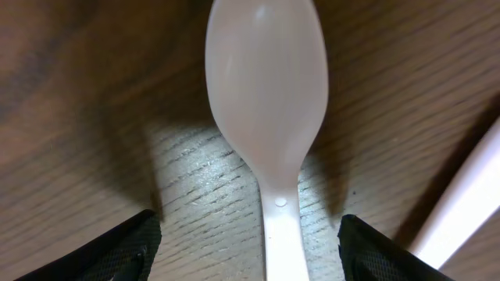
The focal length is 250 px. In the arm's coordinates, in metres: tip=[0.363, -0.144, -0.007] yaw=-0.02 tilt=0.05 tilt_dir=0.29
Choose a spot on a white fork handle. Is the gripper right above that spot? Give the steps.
White fork handle: pixel (469, 201)
Spot straight below the gripper: (246, 221)
Error right in the image ≈ 0.082 m
Error up in the image ≈ 0.012 m
Image right, in the arm's axes = (cos(yaw), sin(yaw)) = (cos(-0.02), sin(-0.02)) = (1.000, -0.020)
Image up, in the arm's axes = (-sin(yaw), cos(yaw)) = (0.020, 1.000)
Move = error right * image right + error up * image up = 0.082 * (1.000, -0.020) + 0.012 * (0.020, 1.000) = (0.082, 0.010) m
New position = tip + move = (0.363, -0.144) + (0.082, 0.010) = (0.445, -0.134) m
Length of the move = sqrt(0.082^2 + 0.010^2) = 0.083 m
Lined up (within 0.02 m)? 0.083 >= 0.02, so no
